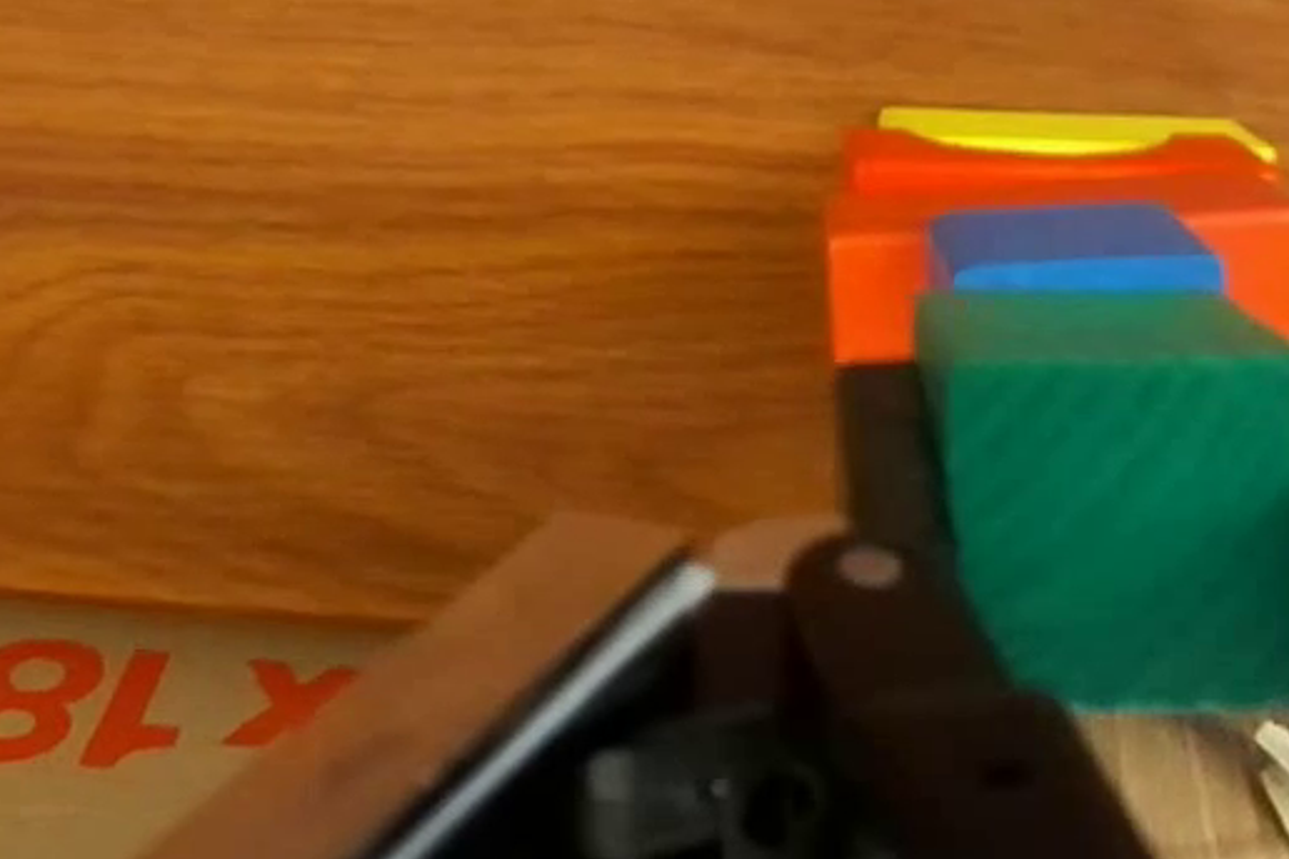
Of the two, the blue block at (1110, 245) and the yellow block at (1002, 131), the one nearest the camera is the blue block.
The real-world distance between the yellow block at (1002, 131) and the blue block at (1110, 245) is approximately 9.7 centimeters.
